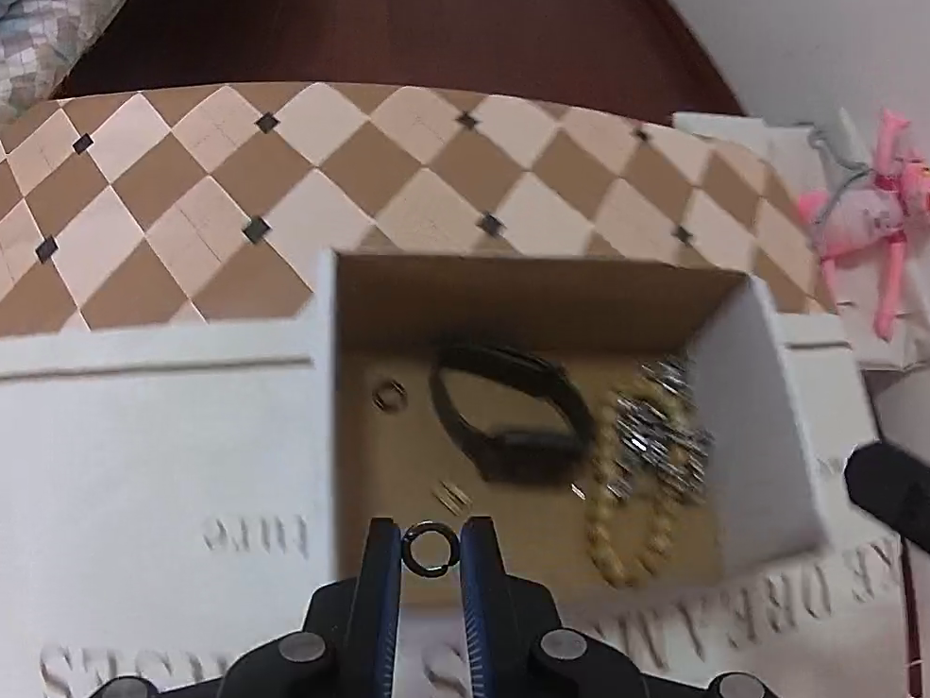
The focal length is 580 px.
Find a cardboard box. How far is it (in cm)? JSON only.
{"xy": [597, 314], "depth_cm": 24.0}
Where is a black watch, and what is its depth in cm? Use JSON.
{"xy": [513, 455], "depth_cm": 22.0}
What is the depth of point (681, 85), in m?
1.17
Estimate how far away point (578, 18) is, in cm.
122.8
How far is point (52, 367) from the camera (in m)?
0.23
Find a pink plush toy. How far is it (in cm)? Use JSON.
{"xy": [895, 199], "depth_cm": 58.4}
